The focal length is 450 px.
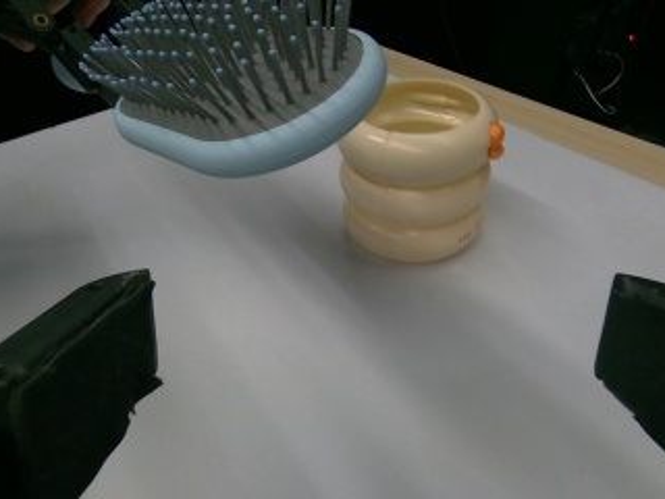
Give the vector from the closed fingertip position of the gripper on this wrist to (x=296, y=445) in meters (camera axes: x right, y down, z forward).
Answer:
(-0.027, 0.095, 0.121)

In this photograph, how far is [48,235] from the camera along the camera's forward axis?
1.268ft

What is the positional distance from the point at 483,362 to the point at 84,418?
0.232 meters

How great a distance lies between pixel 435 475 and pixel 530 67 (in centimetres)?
141.3

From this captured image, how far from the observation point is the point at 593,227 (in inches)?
13.00

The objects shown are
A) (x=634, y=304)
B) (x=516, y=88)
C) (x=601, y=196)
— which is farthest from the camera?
(x=516, y=88)

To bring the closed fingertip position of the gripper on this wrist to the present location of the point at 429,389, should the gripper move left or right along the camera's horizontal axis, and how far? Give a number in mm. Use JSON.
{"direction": "right", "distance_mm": 45}

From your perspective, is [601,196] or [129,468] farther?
[601,196]

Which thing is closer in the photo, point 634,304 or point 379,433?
point 634,304

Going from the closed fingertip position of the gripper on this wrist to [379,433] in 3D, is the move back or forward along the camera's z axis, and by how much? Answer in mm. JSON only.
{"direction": "forward", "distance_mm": 121}

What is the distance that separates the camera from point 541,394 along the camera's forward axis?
0.788 ft

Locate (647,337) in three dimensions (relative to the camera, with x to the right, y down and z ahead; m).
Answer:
(0.054, 0.015, 0.077)

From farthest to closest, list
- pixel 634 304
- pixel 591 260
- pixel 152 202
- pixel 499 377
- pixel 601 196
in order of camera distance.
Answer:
pixel 152 202 > pixel 601 196 > pixel 591 260 > pixel 499 377 > pixel 634 304

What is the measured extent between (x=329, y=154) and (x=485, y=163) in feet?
0.618

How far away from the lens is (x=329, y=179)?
15.99 inches

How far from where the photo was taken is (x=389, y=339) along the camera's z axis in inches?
10.83

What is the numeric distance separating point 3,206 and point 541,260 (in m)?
0.477

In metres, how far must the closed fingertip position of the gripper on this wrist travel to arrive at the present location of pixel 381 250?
0.200

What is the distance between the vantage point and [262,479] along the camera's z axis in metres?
0.222

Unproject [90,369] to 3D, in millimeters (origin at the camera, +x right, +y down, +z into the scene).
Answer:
(-36, 18, 66)

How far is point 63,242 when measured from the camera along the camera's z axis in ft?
1.240

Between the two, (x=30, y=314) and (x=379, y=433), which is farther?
(x=30, y=314)

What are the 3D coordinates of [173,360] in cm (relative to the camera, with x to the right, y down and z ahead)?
(-9.9, 6.9, 27.9)

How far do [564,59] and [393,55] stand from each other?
0.888m

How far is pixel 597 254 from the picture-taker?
12.23 inches

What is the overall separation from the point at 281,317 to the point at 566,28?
1.309 meters

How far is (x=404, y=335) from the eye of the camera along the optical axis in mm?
277
